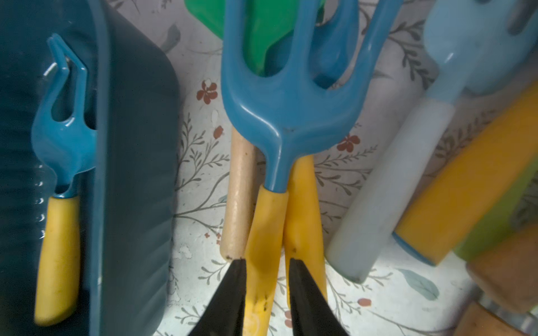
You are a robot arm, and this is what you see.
Which horizontal direction in the frame leads the yellow handle @ x=58, y=273 to the pale wooden handle @ x=239, y=203?
right
On screen, must the pale wooden handle @ x=239, y=203 move down or up to reach the yellow handle @ x=58, y=273?
down
